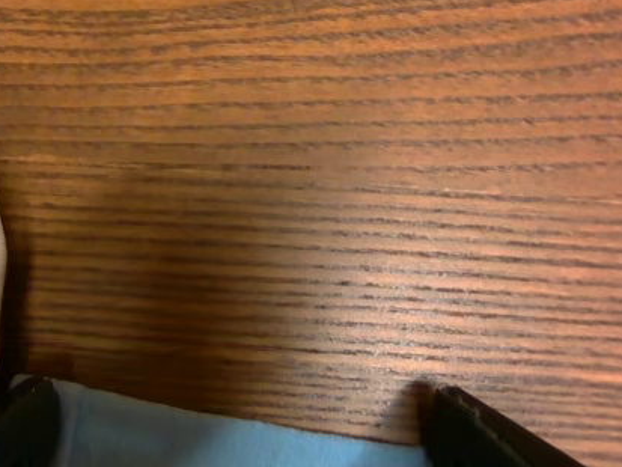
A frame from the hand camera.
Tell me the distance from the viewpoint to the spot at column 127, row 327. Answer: 4.0 inches
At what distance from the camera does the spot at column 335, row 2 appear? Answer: 4.7 inches
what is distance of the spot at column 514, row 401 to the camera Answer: 4.2 inches
